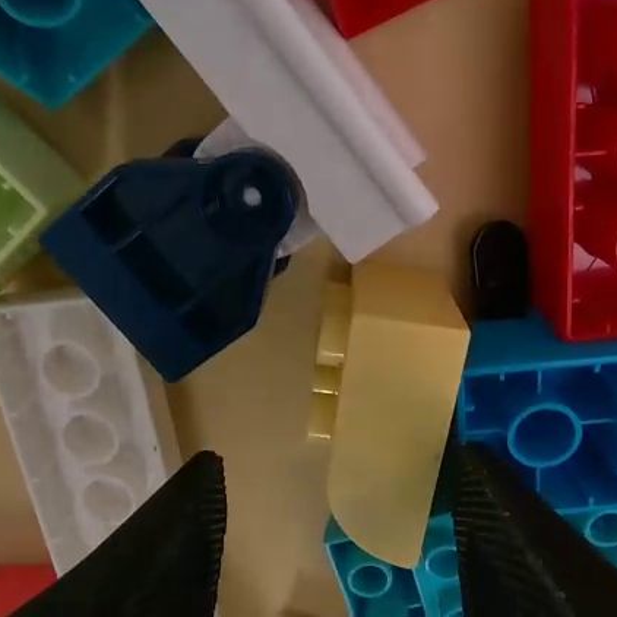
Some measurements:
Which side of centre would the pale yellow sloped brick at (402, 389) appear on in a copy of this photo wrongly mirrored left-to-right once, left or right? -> left
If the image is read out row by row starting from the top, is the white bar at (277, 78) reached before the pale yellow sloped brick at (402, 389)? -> yes
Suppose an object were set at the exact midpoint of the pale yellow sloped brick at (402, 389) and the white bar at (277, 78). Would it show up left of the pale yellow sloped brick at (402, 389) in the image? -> yes
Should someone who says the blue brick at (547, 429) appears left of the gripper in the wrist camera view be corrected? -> yes
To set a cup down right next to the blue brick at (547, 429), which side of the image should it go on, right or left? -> right
